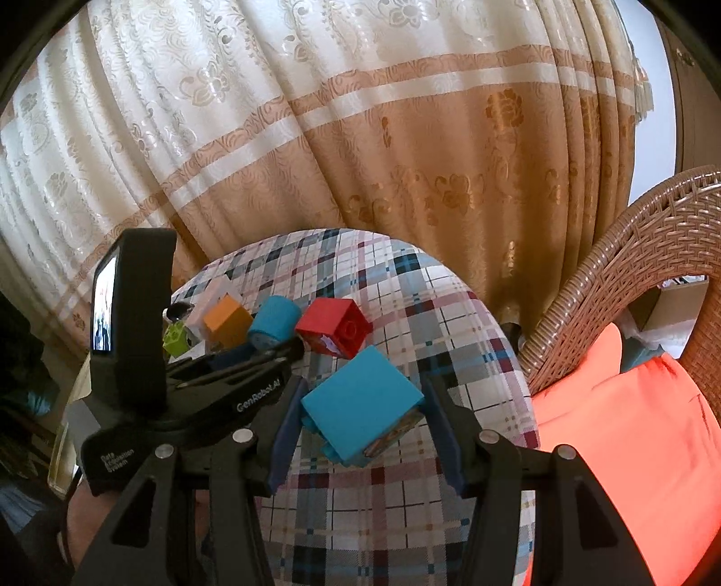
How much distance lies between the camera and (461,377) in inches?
5.87

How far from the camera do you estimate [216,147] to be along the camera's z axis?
321 mm

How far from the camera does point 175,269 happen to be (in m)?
0.50

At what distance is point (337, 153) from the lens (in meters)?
0.39

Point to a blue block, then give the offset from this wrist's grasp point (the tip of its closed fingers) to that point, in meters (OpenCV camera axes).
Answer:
(361, 408), offset (-0.002, -0.001, -0.033)

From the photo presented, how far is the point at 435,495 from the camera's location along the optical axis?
0.11 metres

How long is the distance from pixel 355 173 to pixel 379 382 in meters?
0.37

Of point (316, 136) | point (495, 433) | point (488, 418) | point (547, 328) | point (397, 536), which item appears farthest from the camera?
point (316, 136)

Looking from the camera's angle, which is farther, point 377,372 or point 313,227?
point 313,227

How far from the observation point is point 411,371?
16.6 centimetres

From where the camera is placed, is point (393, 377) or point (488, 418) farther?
point (488, 418)

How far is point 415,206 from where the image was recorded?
479 millimetres

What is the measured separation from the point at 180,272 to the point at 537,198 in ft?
2.41

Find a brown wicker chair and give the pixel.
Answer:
[631, 271]

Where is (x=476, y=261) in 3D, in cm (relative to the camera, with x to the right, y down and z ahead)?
(24.2, -10.5, 55.2)

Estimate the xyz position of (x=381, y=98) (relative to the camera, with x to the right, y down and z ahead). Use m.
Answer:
(0.029, -0.341, 0.350)

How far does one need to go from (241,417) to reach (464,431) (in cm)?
9.2

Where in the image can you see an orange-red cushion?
[622,451]

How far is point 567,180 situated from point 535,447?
1.490 feet

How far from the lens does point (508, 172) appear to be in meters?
0.44
